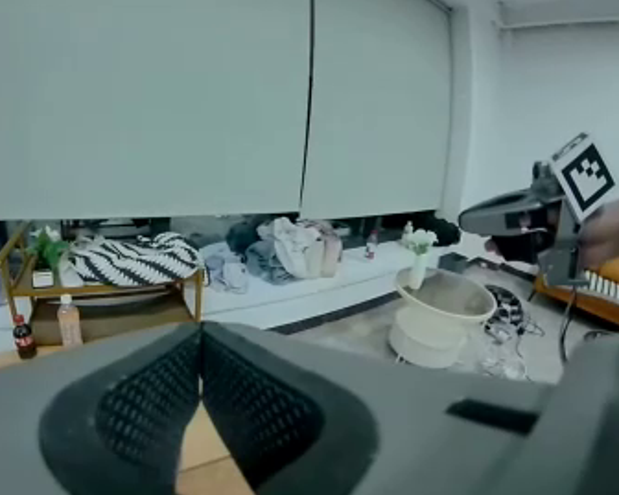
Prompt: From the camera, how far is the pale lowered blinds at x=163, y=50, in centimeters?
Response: Approximately 93.8 centimeters

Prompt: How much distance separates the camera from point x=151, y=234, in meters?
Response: Approximately 1.363 meters

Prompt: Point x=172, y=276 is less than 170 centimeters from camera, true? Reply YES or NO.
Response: YES

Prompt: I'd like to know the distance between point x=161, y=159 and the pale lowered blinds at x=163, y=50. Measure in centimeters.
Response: Approximately 53.4 centimeters

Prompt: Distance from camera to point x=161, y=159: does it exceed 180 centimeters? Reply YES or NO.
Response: NO

